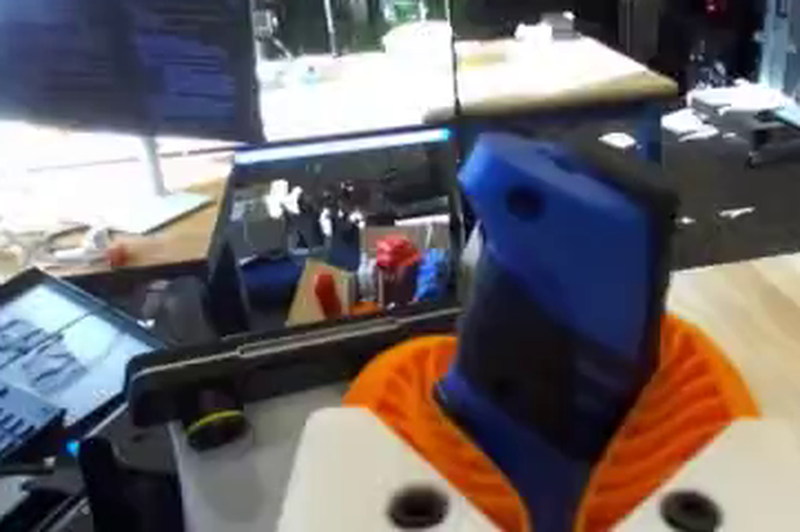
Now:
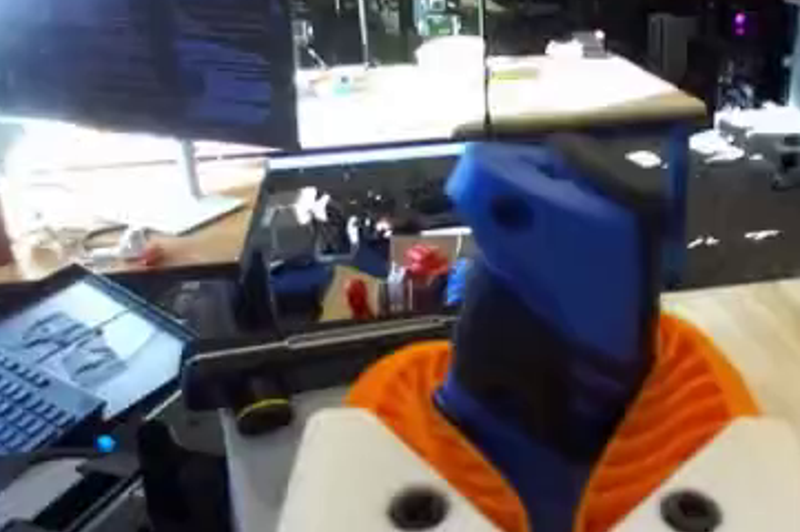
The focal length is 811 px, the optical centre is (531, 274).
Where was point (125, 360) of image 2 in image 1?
[87, 365]
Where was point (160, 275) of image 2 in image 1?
[125, 276]
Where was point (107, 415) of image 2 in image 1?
[68, 422]
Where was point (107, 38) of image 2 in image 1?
[60, 35]
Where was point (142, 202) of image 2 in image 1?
[106, 202]
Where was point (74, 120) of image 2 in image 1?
[30, 120]
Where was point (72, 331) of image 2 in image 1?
[31, 337]
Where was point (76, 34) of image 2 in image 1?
[28, 31]
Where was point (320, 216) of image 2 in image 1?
[292, 209]
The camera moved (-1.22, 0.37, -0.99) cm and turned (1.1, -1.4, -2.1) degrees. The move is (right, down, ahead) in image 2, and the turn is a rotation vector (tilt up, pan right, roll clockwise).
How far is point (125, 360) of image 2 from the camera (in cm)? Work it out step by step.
Same point in image 1: (87, 365)
Lens distortion: small
With the camera's turn undone = (87, 365) rotated by (-1.1, 1.4, 2.1) degrees = (108, 364)
Disparity in x = 108 - 125 = -17 px
Pixels from centre = 108 - 531 = -423 px
Depth = (focal length × move right - pixels from centre × move ahead) / disparity = (811 × (-1.22) - (-423) × (-0.99)) / (-17) = (-989.42 - 418.77) / (-17) = -1408.19 / (-17) = 82.8 cm
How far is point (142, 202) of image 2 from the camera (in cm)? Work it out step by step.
Same point in image 1: (106, 202)
Lens distortion: small
With the camera's turn undone = (106, 202) rotated by (-1.1, 1.4, 2.1) degrees = (134, 204)
Disparity in x = 134 - 142 = -8 px, too small to triangulate
Depth by eye ≈ 152.3 cm
